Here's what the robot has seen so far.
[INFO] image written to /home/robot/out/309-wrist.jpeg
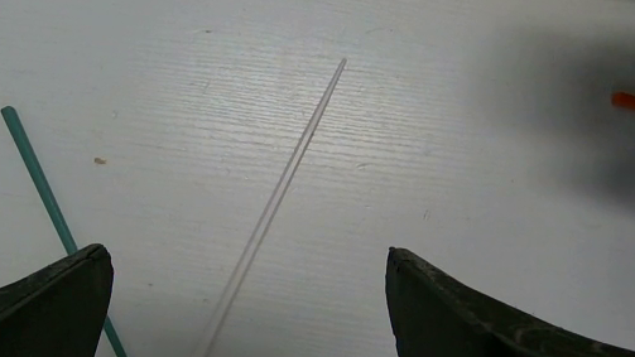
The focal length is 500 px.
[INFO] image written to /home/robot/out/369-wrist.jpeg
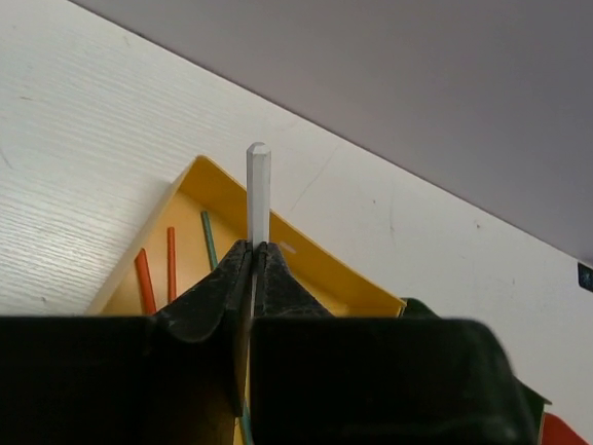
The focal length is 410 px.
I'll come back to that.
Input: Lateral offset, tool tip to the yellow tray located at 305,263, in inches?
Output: Right 1.2 inches
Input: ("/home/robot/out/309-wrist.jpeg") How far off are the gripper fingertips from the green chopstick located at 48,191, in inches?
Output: About 7.5 inches
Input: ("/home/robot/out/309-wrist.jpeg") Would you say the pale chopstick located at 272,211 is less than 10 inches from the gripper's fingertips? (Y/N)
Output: Y
